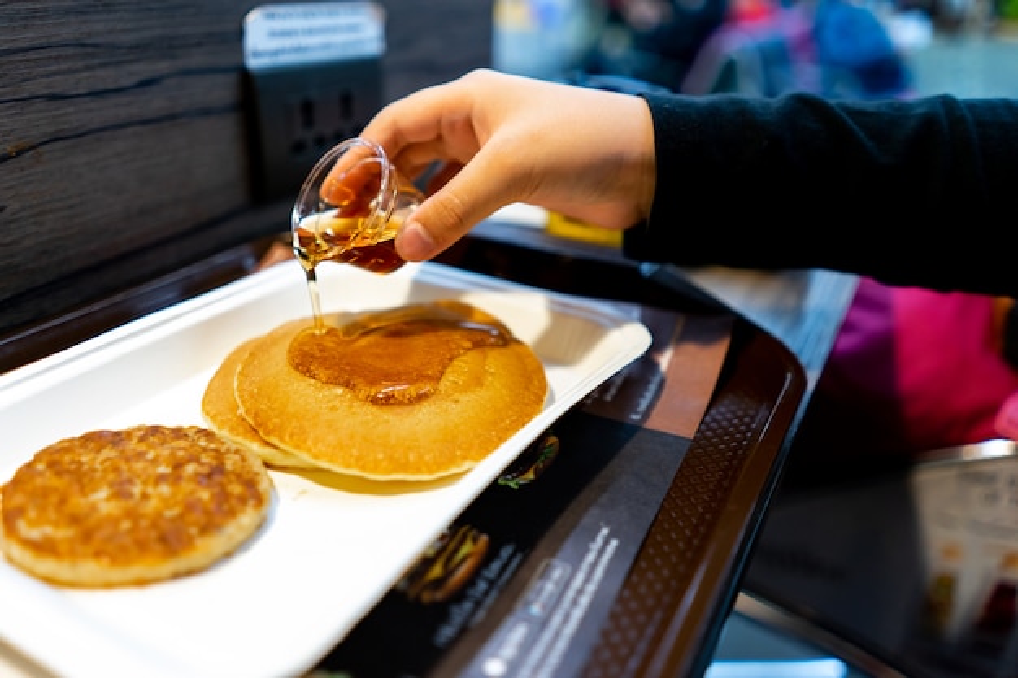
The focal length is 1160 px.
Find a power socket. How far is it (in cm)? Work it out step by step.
Location: (306, 117)
Opposite edges: (254, 169), (376, 57)
Size in pixels = sqrt((376 - 254)^2 + (169 - 57)^2) = 166 px
Physical size ≈ 9.3 cm
Distance from the camera = focal length * physical size / size in pixels = 1160 * 9.3 / 166 = 65.0 cm
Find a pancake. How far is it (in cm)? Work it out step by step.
Location: (391, 428)
Opposite edges: (241, 412), (540, 408)
Size in pixels = sqrt((540 - 241)^2 + (412 - 408)^2) = 299 px
Physical size ≈ 11.8 cm
Distance from the camera = focal length * physical size / size in pixels = 1160 * 11.8 / 299 = 45.8 cm
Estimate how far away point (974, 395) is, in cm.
63.8
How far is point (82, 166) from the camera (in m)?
0.528
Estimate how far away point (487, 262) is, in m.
0.624
